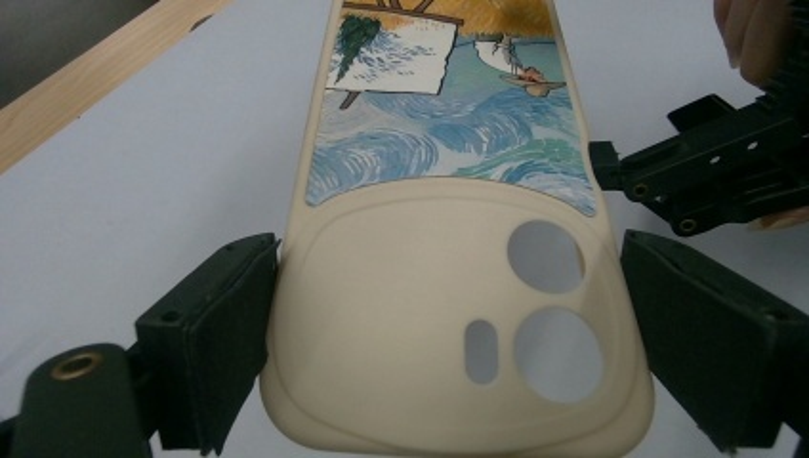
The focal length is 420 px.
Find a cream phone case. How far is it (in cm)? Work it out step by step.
Position in the image: (445, 166)
Edge pixels: (289, 228), (609, 228)
Size in pixels = 609 - 289 = 320 px
Actual size ≈ 6.8 cm
Depth = focal length * actual size / size in pixels = 420 * 6.8 / 320 = 8.9 cm
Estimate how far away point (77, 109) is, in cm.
34.3
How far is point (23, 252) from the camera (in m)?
0.255
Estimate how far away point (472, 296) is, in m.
0.080
